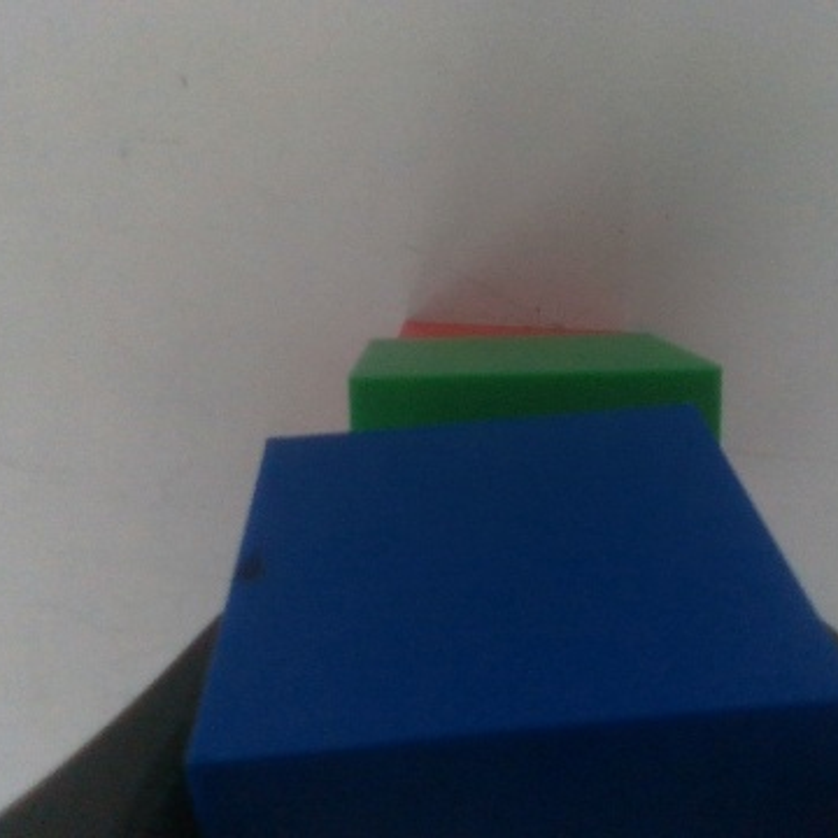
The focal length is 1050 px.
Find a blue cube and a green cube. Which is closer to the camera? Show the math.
Blue cube: at (515, 608), depth ≈ 9.9 cm
Green cube: at (524, 380), depth ≈ 14.2 cm
Compare the depths: 9.9 < 14.2
Closer to the camera: blue cube
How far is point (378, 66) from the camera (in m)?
0.217
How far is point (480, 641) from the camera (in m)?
0.095
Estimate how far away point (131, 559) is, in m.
0.227
